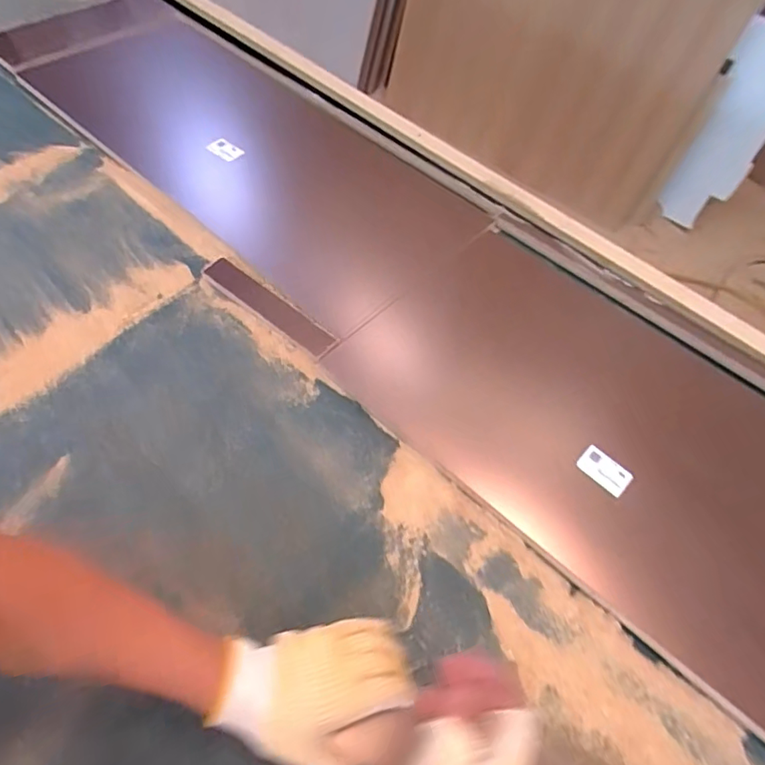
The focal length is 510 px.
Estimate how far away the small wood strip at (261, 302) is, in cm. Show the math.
Edges: (208, 264), (328, 350)
Actual size ≈ 21.6 cm
Apparent size = sqrt((328 - 208)^2 + (350 - 264)^2) = 148 px
Distance from the camera = focal length * actual size / apparent size = 510 * 21.6 / 148 = 74.4 cm
